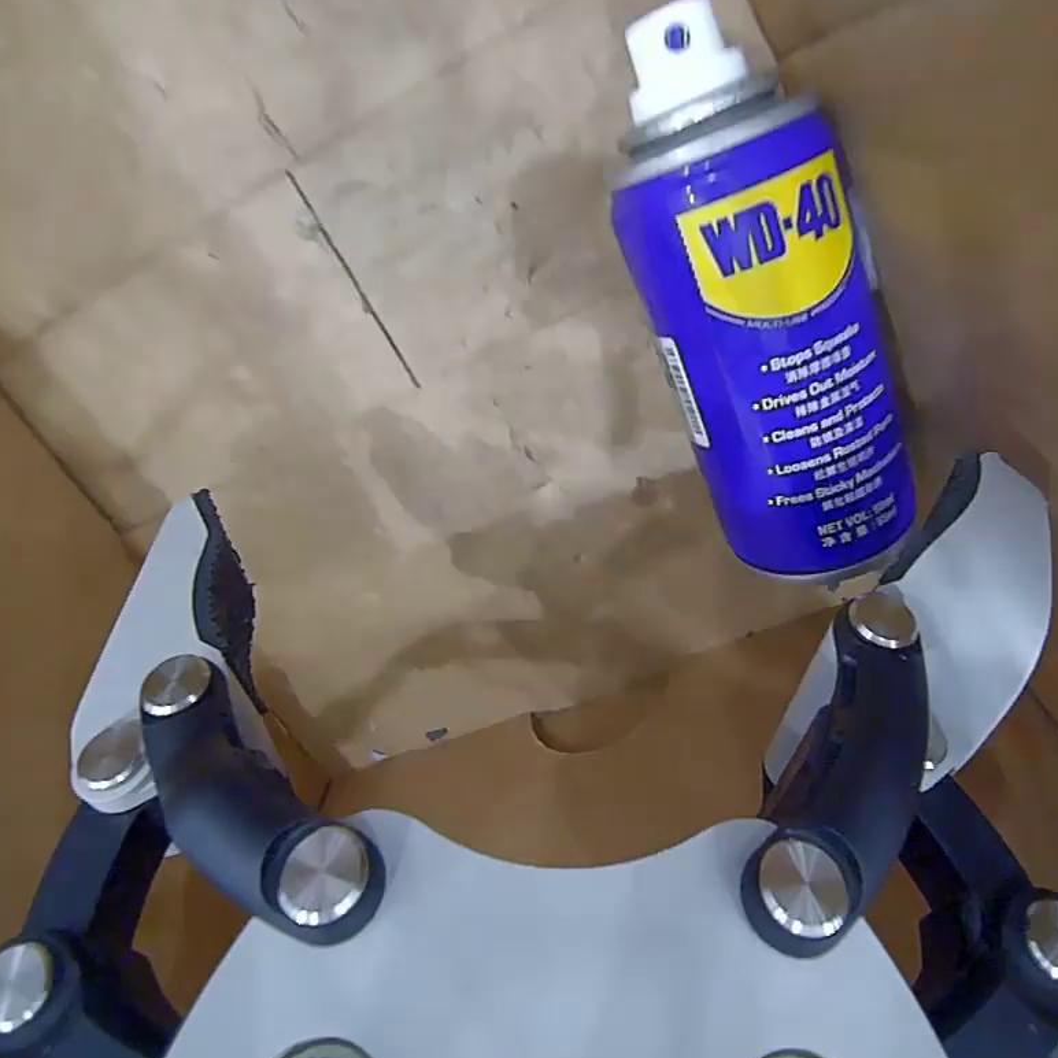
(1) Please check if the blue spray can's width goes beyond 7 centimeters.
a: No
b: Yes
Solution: a
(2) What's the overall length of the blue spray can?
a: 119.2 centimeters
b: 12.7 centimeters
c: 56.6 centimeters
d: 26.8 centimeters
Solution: b
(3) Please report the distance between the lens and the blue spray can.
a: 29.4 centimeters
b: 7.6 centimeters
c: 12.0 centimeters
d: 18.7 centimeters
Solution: c
